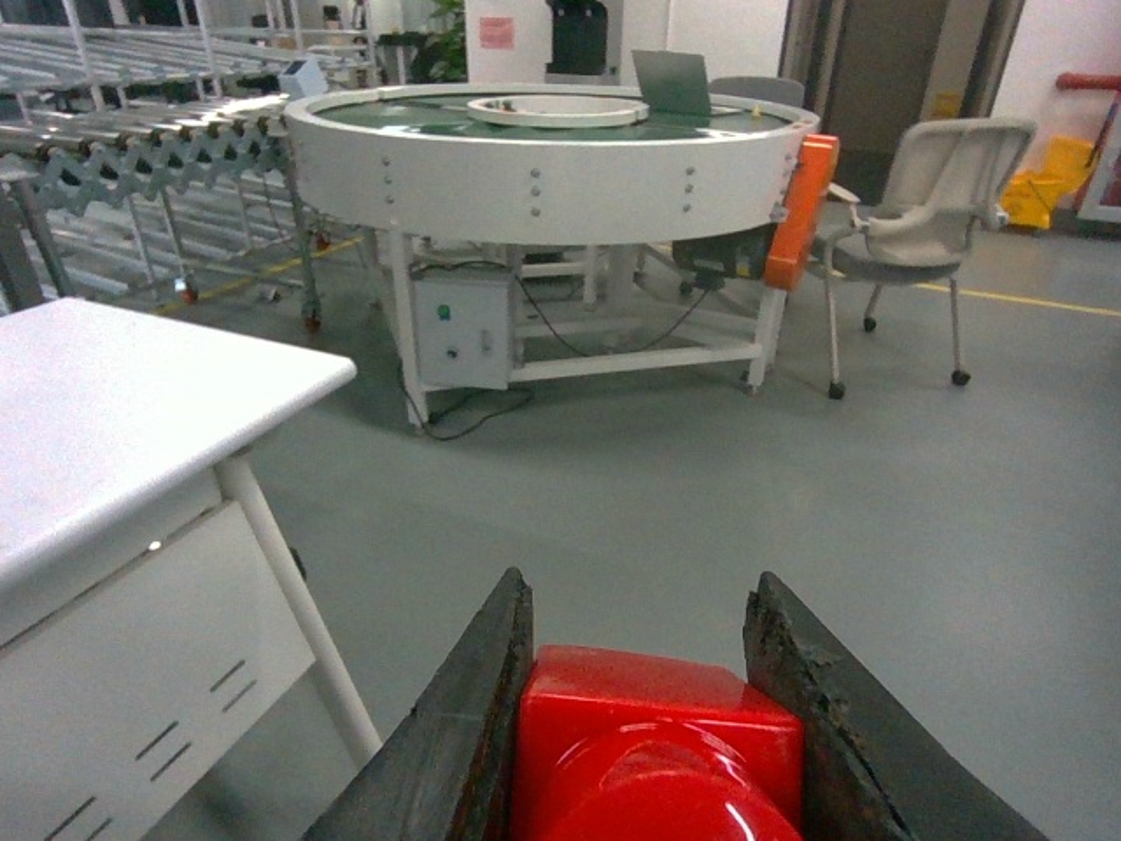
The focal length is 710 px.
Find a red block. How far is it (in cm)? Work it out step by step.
Position in the image: (640, 745)
Edge pixels: (519, 743), (801, 743)
Size in the image = 801 - 519 = 282 px
Physical size ≈ 3.2 cm
Distance from the camera = focal length × physical size / size in the image = 710 × 3.2 / 282 = 8.1 cm
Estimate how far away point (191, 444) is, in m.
0.631
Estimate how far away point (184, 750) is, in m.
0.783
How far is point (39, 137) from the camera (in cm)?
189.6
